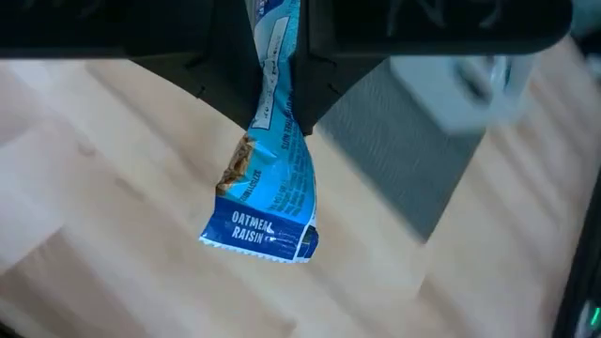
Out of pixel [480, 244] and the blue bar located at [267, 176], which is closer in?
The blue bar located at [267, 176] is closer to the camera.
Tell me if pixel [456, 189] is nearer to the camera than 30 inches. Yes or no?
Yes
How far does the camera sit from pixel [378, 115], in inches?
It's about 11.7 inches away.
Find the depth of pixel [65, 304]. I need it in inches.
Maybe 6.7 inches.
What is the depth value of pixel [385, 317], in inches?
Estimated at 10.4 inches.
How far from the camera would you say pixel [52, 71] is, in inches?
It's about 7.3 inches away.
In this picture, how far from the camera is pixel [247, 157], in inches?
3.5 inches, roughly.
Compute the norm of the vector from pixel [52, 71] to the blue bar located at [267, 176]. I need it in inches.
roughly 7.3 inches
